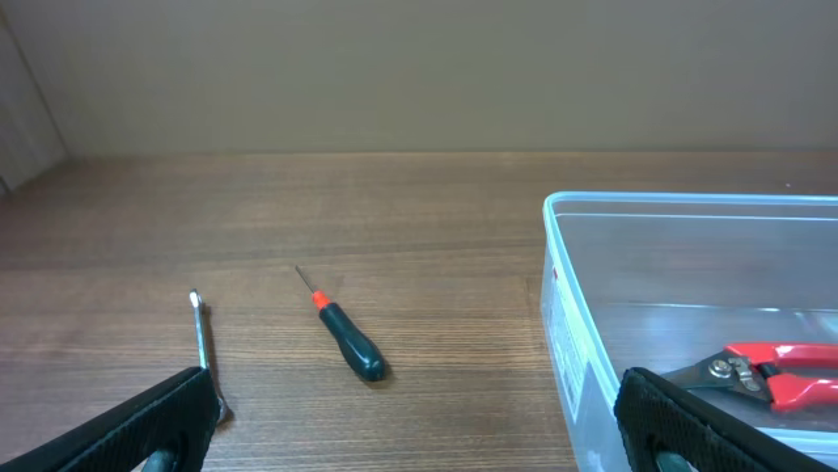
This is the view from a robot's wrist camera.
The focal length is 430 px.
Q1. How far ahead along the tool axis is the container seen at (685, 273) from the TCP?
A1. 212 mm forward.

Q2. Robot, how far forward along the tool axis is the screwdriver seen at (362, 354) from your fingertips?
A2. Something like 157 mm.

Q3. so is the screwdriver seen at (362, 354) left of the tool tip or what
Reply YES or NO.
A3. YES

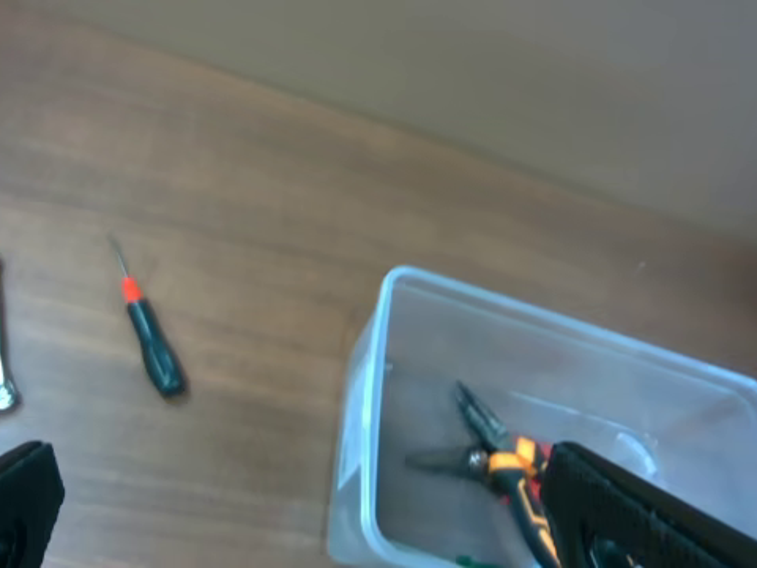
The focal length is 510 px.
Q4. How far ahead along the tool axis is the screwdriver seen at (163, 365) from the TCP?
A4. 219 mm forward.

Q5. so is the screwdriver seen at (163, 365) left of the tool tip or what
Reply YES or NO.
A5. YES

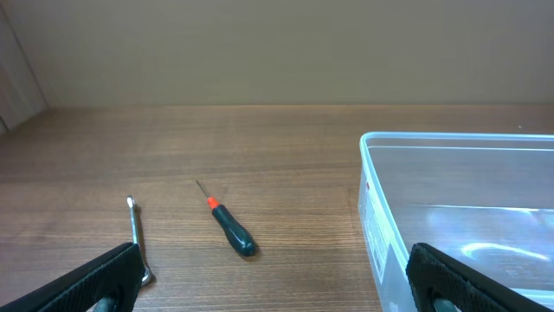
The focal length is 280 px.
Q6. How far ahead along the tool axis is the screwdriver seen at (239, 237) from the TCP?
A6. 157 mm forward.

Q7. so is the container seen at (456, 187) left of the tool tip or what
Reply YES or NO.
A7. NO

